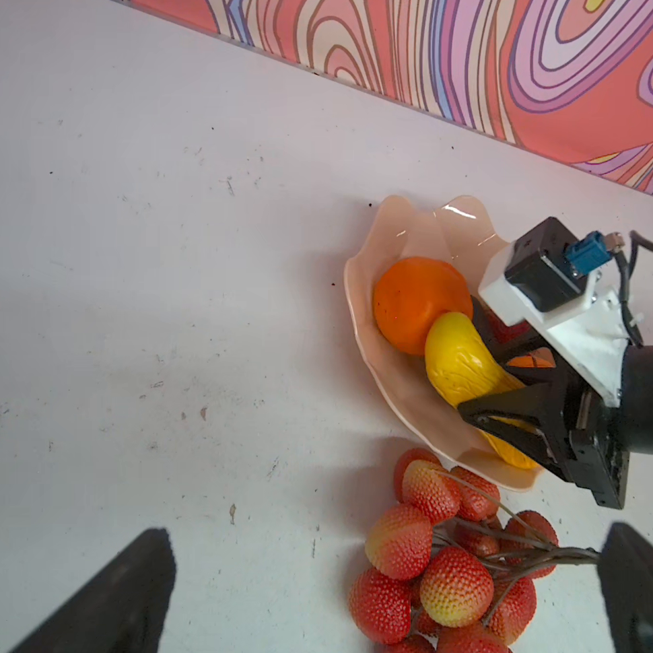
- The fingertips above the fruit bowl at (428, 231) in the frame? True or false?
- False.
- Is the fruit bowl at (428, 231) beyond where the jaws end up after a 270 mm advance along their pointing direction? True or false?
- True
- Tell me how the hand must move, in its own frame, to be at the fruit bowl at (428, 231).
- You'd move 5.2 cm right, 5.0 cm down and 34.8 cm forward.
